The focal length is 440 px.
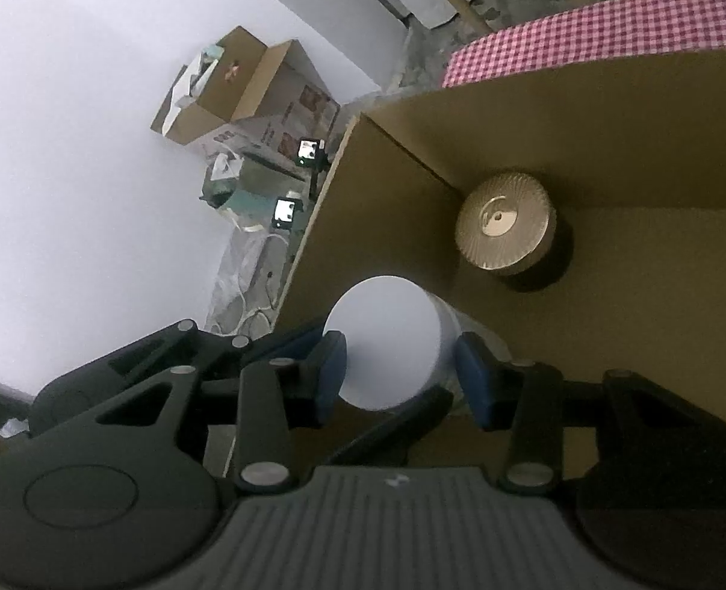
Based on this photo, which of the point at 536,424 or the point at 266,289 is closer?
the point at 536,424

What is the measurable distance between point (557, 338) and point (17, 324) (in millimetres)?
1660

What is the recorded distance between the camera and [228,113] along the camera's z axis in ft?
4.024

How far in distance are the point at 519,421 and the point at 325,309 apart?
0.546 feet

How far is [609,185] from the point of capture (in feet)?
0.714

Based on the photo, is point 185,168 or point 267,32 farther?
point 185,168

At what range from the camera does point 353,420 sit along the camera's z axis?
0.231m

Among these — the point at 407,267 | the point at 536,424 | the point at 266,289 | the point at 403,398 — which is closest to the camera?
the point at 536,424

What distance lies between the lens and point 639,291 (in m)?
0.215

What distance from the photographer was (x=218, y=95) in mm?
1200

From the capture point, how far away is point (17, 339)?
124.6 cm

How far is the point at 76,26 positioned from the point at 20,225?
0.722m

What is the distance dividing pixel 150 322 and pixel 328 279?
1.566 metres

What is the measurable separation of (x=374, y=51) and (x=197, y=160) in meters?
0.777

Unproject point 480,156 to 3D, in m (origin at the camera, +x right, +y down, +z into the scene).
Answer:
(0.066, -0.077, 0.240)

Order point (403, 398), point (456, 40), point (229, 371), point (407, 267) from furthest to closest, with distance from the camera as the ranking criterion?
point (456, 40) → point (407, 267) → point (229, 371) → point (403, 398)

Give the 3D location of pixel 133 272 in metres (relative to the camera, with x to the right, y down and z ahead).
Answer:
(-0.844, -0.061, 1.513)

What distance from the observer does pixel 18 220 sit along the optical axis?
47.01 inches

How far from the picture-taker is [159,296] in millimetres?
1589

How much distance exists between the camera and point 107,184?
1392 millimetres

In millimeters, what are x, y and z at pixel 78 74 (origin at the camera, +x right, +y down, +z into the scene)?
(-1025, -724, 1222)

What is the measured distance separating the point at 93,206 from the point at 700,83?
1.671 metres
